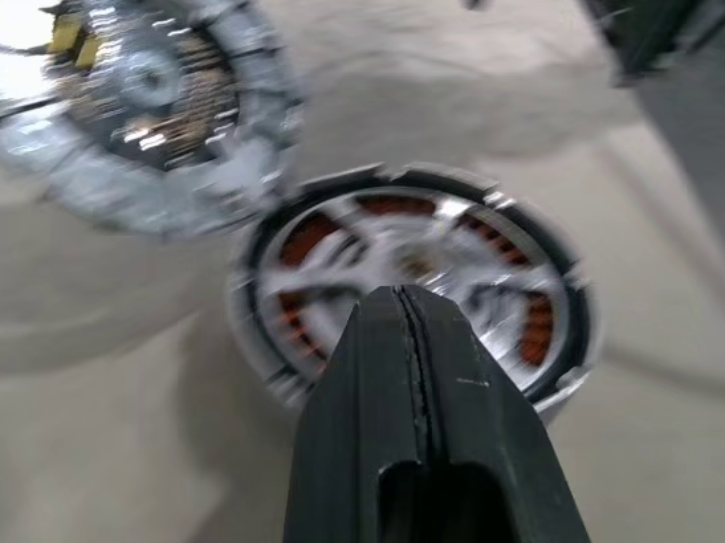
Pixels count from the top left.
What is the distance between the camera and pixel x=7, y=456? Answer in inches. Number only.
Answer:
4.5
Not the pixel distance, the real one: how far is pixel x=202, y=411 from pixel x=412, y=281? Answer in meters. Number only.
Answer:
0.059
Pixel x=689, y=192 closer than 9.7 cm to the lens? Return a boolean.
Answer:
False
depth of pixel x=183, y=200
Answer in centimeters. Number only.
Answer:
12.5
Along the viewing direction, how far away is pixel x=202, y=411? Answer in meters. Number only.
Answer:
0.124
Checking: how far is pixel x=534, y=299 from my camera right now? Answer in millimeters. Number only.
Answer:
128
